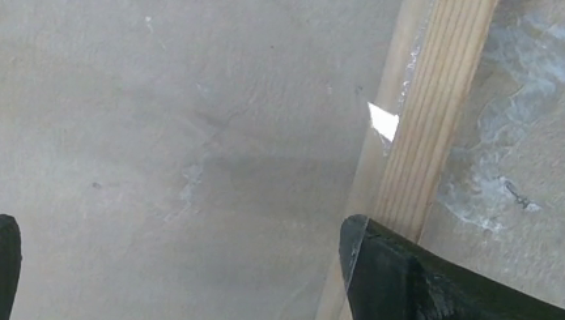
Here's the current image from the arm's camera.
Depth of point (13, 186) from the viewer?
Options: 40.1 cm | 28.1 cm | 19.7 cm
-> 19.7 cm
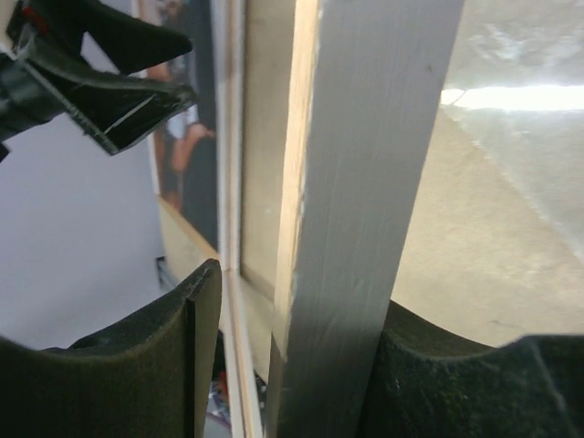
Depth of point (225, 157) from the viewer?
Options: 9.8 cm | 4.7 cm | 20.4 cm | 42.5 cm
-> 42.5 cm
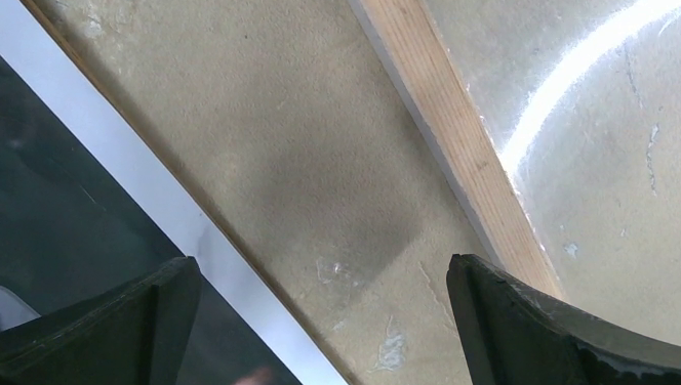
Depth of point (531, 231) from the viewer?
Options: 17.1 cm | 37.3 cm | 81.6 cm
-> 17.1 cm
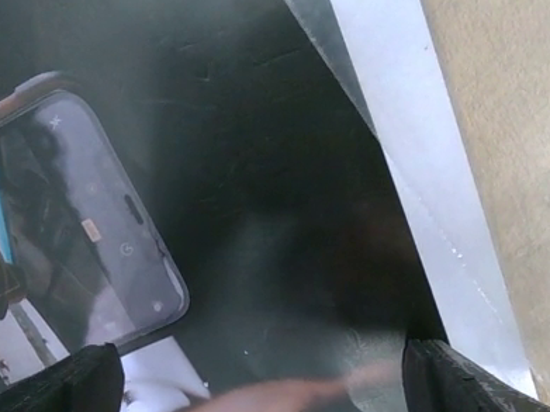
Depth of point (245, 249) from the viewer?
Options: 14.8 cm | 32.3 cm
-> 14.8 cm
